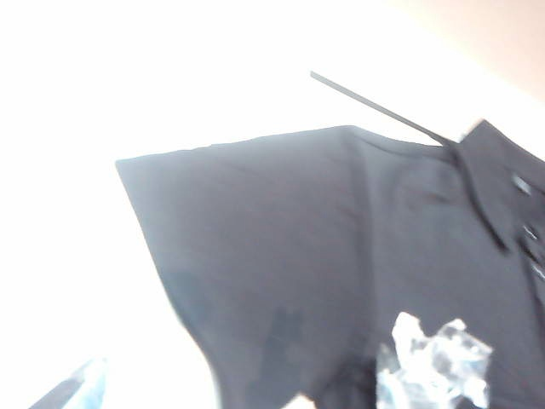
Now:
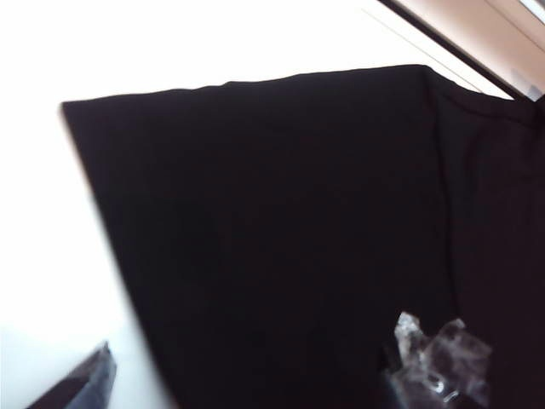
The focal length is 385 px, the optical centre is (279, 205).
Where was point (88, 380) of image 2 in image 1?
on the gripper
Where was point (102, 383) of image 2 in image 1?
on the gripper
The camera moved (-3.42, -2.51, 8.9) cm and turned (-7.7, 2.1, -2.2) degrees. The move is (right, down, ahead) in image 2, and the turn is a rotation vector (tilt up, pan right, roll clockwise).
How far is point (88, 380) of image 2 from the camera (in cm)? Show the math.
In image 1: it moves with the camera, so can't triangulate
Estimated depth ≈ 8.6 cm
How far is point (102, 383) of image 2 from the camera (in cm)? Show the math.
In image 1: it moves with the camera, so can't triangulate
Estimated depth ≈ 9.2 cm
